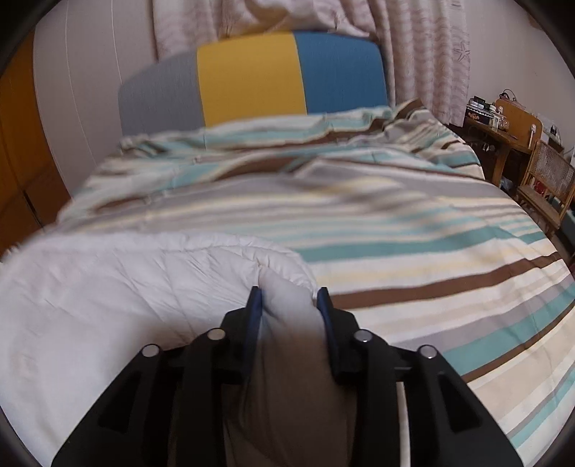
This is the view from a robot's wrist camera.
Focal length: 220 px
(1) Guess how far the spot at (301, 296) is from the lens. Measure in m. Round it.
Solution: About 0.12 meters from the camera.
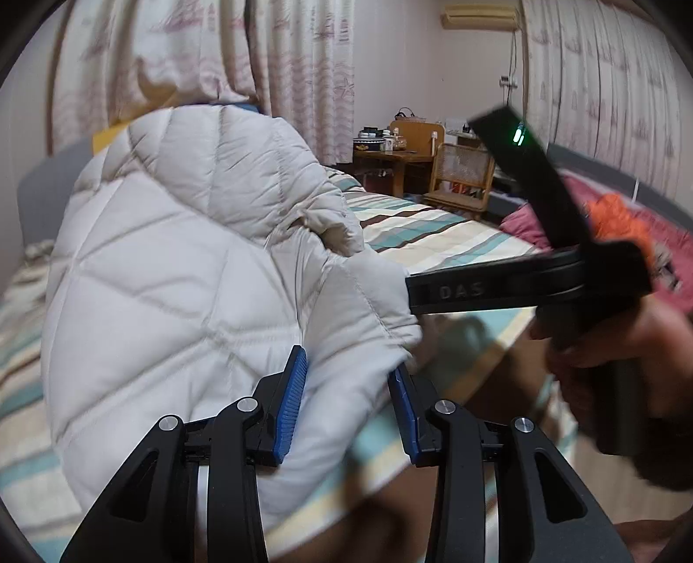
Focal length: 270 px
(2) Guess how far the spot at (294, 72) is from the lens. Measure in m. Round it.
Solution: About 1.06 meters from the camera.
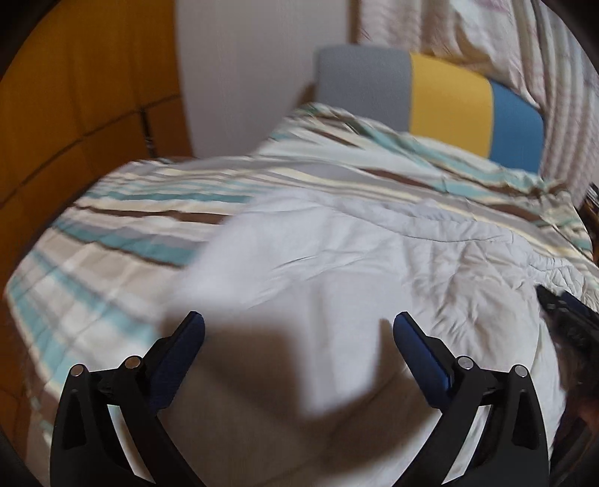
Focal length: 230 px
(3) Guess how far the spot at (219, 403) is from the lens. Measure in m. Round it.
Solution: About 0.11 meters from the camera.
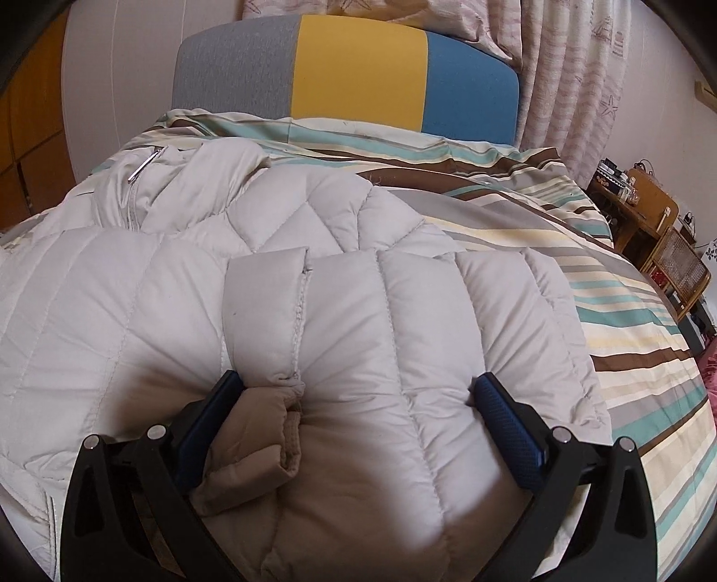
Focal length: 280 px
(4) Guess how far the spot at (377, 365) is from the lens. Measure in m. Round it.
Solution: About 0.10 meters from the camera.
